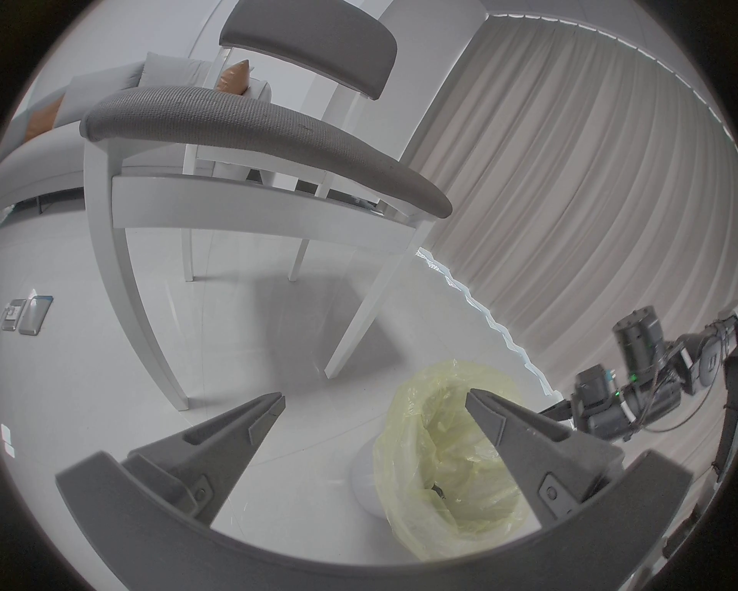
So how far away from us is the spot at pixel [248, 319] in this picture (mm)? 473 mm.
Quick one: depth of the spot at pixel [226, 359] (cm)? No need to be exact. 37 cm.
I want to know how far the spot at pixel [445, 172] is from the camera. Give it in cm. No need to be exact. 143 cm.
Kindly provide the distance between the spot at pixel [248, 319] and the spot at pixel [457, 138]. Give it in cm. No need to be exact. 197 cm.
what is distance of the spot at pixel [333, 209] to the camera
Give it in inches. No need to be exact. 7 in.
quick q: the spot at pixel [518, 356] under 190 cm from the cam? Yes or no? Yes.
